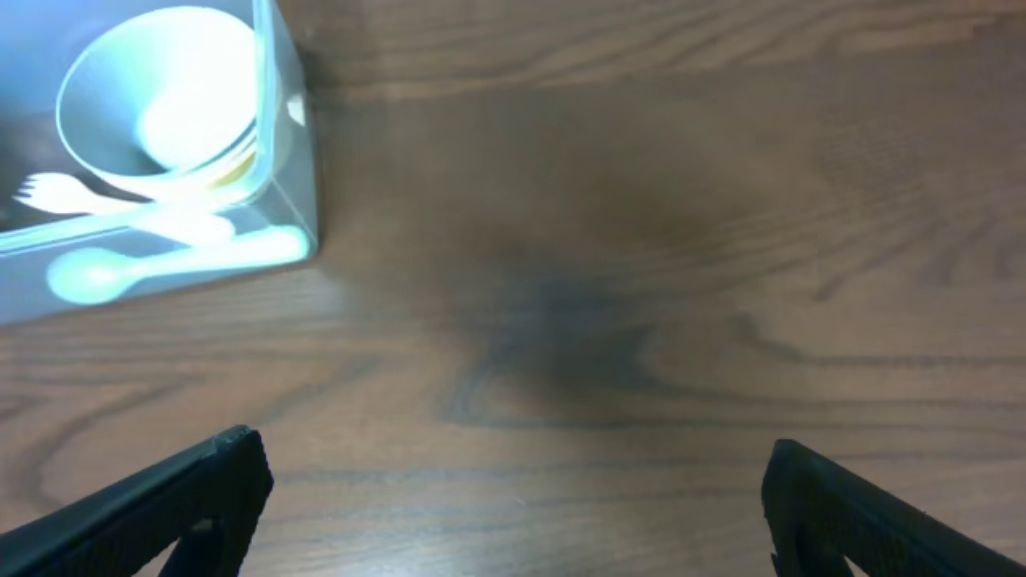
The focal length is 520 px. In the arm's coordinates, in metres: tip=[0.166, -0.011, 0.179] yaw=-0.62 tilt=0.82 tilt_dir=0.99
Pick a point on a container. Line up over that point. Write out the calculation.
Container: at (180, 119)
Spot straight below the gripper: (525, 491)
Error right in the picture ≈ -0.222 m
Error up in the picture ≈ 0.223 m
Picture right, in the arm's axes = (cos(yaw), sin(yaw)) = (cos(-0.62), sin(-0.62)) = (0.814, -0.581)
Picture up, in the arm's axes = (-sin(yaw), cos(yaw)) = (0.581, 0.814)
Move = error right × picture right + error up × picture up = -0.222 × (0.814, -0.581) + 0.223 × (0.581, 0.814) = (-0.051, 0.311) m
Target = tip + move = (0.166, -0.011) + (-0.051, 0.311) = (0.115, 0.300) m
Length of the move = √((-0.051)² + 0.311²) = 0.315 m
Lined up before moving (within 0.02 m)? 0.315 ≥ 0.02, so no
